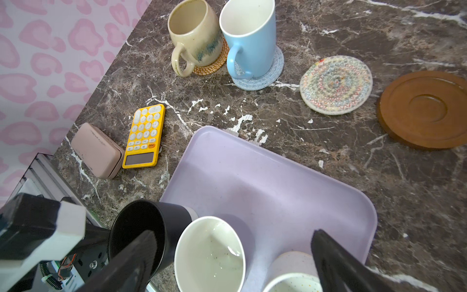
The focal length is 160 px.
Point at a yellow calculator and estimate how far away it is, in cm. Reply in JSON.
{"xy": [141, 153], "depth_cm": 35.1}
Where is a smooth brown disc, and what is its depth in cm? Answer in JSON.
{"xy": [422, 104], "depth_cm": 22.9}
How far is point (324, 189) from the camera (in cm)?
24.1
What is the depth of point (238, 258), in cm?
24.8
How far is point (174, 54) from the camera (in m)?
0.30
